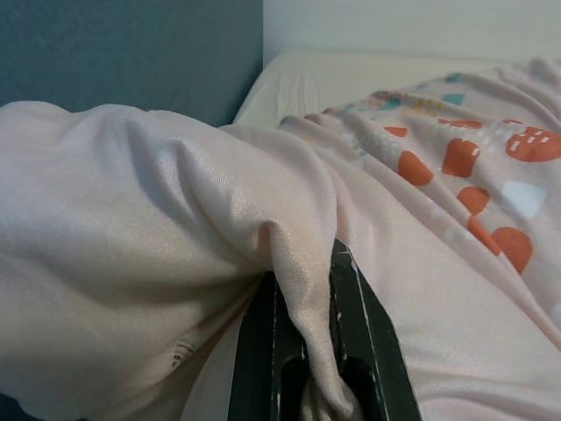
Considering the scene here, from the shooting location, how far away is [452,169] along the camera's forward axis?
16.1 centimetres

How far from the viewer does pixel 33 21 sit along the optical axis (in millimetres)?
219

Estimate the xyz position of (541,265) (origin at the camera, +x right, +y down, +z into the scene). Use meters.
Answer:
(0.096, 0.021, 0.133)

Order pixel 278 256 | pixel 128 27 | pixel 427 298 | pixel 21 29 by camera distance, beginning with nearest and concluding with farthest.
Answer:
pixel 278 256, pixel 427 298, pixel 21 29, pixel 128 27

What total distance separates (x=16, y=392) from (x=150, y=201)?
5.4 cm

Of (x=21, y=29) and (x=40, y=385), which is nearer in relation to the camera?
(x=40, y=385)

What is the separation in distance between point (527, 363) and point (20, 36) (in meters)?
0.289

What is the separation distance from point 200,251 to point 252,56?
2.782 ft

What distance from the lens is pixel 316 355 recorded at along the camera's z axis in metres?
0.067

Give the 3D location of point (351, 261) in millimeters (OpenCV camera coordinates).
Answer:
(16, 12, 82)

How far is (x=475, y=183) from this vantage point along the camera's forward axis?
153 millimetres

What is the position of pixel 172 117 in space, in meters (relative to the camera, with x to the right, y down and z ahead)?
(-0.035, -0.029, 0.114)

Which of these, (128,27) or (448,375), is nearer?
(448,375)

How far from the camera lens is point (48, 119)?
11.5 centimetres

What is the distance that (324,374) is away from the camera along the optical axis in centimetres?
6.6

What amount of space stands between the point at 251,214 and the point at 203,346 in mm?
39

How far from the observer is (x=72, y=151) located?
0.099m

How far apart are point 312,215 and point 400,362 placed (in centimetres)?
3.7

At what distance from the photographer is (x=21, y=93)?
216 mm

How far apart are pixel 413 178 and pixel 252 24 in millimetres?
788

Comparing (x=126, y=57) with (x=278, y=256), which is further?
(x=126, y=57)

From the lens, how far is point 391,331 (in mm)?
71

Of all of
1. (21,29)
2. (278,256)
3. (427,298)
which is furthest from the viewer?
(21,29)
